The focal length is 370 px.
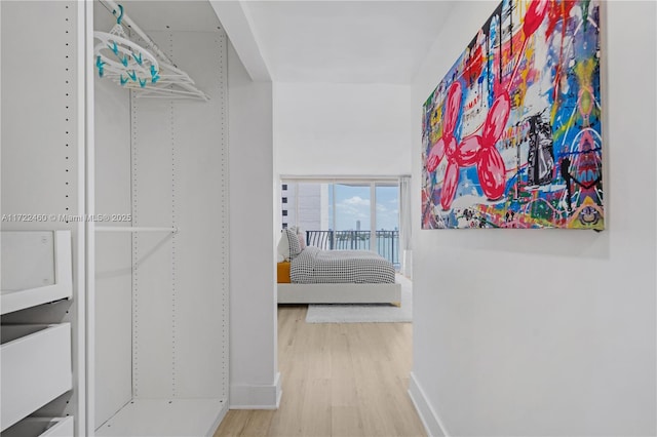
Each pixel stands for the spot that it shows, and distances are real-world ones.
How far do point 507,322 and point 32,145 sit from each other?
1393mm

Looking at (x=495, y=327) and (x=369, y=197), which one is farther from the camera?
(x=369, y=197)

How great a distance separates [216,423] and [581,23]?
93.6 inches

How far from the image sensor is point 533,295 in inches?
41.7

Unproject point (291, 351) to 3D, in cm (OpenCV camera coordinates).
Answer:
(-34, 121, 338)

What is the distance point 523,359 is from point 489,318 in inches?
9.1

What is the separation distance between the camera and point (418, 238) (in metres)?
2.37

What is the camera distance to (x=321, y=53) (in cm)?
216

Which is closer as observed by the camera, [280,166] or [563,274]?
[563,274]

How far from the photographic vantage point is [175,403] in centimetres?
229

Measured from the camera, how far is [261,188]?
2.38 m

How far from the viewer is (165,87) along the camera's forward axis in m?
2.28

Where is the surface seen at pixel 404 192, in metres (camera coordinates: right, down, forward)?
(1.74, -0.60, 8.45)

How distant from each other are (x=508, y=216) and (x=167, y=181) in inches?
78.0

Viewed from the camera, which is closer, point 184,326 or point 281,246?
point 184,326

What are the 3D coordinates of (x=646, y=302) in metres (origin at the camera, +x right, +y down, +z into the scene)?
(0.59, 0.15, 0.68)

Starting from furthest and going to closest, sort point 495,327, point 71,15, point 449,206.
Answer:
point 449,206 → point 495,327 → point 71,15

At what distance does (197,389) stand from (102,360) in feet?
1.94

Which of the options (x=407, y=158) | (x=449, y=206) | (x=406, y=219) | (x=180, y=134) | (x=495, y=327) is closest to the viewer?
(x=495, y=327)

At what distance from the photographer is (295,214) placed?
8828 millimetres

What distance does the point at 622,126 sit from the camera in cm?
73

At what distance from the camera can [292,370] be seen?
2947mm

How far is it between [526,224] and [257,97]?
1.86 metres
